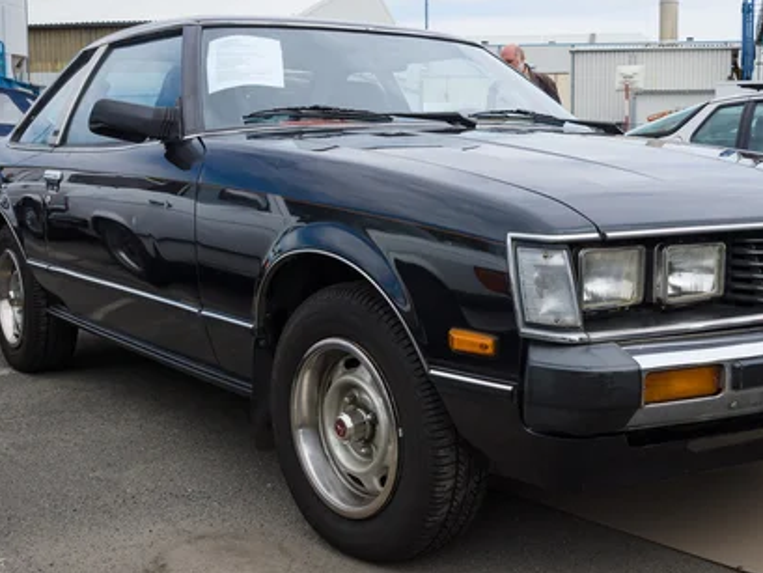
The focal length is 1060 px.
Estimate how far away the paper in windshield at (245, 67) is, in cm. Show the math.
Endpoints: (206, 64), (283, 64)
Physical size: about 26.6 cm
Size in pixels = 283 - 206 = 77 px
Distance = focal length * physical size / size in pixels = 1060 * 26.6 / 77 = 366.2 cm
